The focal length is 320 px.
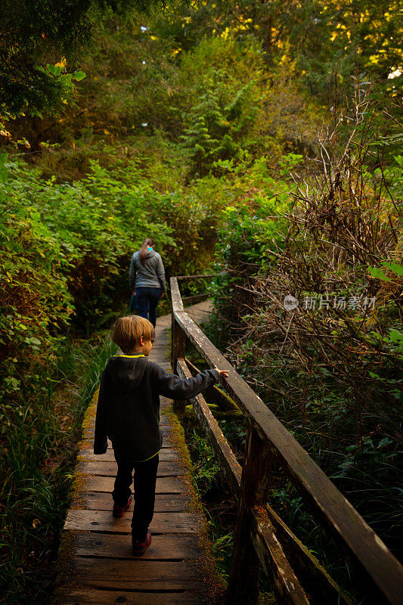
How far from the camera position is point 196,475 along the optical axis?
3.44 m

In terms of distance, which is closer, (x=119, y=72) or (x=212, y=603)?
(x=212, y=603)

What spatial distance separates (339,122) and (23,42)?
264 cm

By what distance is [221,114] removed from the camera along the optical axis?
15969 millimetres

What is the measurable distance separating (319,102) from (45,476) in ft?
65.1

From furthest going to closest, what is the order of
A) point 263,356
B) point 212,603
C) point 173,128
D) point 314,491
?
point 173,128 > point 263,356 > point 212,603 > point 314,491

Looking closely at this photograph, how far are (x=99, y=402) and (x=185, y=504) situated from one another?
46.2 inches

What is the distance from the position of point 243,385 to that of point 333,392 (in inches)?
74.9

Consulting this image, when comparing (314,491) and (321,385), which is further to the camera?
(321,385)

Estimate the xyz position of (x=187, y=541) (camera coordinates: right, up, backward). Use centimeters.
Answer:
(-10, -169, -229)

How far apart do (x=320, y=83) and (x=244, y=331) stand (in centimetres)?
1584

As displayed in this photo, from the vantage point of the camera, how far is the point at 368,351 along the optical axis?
8.16 ft

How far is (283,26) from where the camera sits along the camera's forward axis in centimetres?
1727

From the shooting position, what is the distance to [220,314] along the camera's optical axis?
6.50 meters

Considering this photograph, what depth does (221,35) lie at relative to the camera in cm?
1733

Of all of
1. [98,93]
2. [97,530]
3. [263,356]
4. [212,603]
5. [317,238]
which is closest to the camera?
[212,603]

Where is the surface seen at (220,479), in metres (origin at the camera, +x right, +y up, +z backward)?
(0.21, -1.95, -3.57)

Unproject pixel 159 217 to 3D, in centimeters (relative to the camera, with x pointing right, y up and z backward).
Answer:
(-138, 277, -1054)

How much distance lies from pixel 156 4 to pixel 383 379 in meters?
3.56

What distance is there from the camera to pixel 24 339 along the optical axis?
3.64m

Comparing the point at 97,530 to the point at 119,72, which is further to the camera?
the point at 119,72

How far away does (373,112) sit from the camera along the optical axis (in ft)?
8.63

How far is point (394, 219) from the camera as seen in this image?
3285mm
